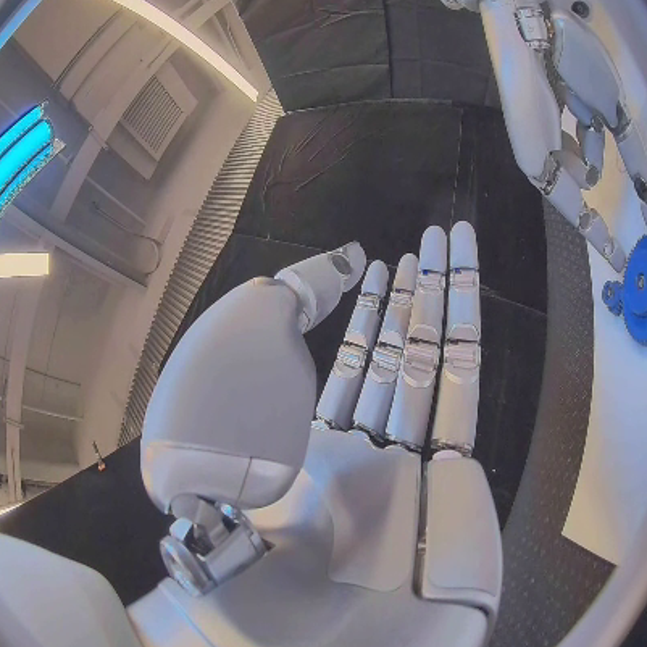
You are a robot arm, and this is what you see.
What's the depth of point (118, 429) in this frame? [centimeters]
Roughly 115.2 centimeters.
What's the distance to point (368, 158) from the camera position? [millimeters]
It's 875 millimeters away.
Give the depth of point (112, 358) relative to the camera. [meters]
1.199 meters from the camera.
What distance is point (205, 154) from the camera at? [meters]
Close to 1.566 meters.
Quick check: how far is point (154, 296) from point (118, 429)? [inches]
Looks like 35.9 inches.
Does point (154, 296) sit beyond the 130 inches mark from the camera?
no
